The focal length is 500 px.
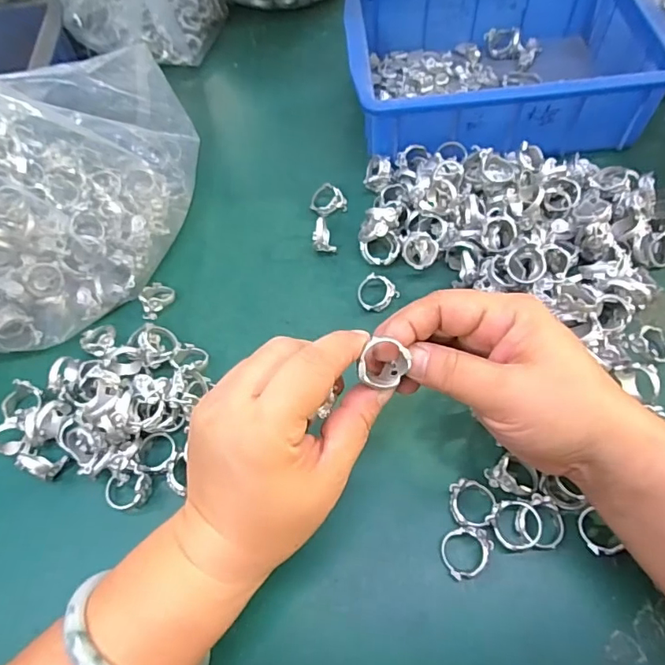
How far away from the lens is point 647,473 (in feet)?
0.68

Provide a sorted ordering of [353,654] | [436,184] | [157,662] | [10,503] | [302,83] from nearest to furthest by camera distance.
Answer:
[157,662] < [353,654] < [10,503] < [436,184] < [302,83]

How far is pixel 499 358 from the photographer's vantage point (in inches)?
8.92

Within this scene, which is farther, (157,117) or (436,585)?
(157,117)

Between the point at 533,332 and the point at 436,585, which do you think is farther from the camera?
the point at 436,585

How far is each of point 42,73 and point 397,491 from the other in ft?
1.34

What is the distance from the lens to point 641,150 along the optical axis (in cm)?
45.8

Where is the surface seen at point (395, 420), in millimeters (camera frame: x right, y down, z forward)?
(40, 56, 317)

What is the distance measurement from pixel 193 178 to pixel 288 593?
0.34 m

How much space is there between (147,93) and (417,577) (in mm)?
431

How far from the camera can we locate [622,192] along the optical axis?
36.0 cm

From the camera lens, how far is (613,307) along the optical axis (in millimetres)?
335

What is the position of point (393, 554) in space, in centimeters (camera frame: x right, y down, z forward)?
(3.4, 12.5, 27.8)

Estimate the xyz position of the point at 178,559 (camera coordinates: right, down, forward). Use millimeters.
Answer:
(-66, 97, 212)

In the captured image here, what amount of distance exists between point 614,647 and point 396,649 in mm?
110

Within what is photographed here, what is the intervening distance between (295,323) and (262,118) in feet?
0.77

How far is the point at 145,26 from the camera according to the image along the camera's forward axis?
0.48 meters

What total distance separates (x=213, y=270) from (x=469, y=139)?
0.754 feet

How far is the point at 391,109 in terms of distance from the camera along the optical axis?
1.201 feet

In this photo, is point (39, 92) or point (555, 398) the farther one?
point (39, 92)

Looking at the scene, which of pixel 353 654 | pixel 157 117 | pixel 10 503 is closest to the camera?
pixel 353 654

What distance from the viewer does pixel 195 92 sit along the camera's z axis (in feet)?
1.67

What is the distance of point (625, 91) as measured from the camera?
0.37m
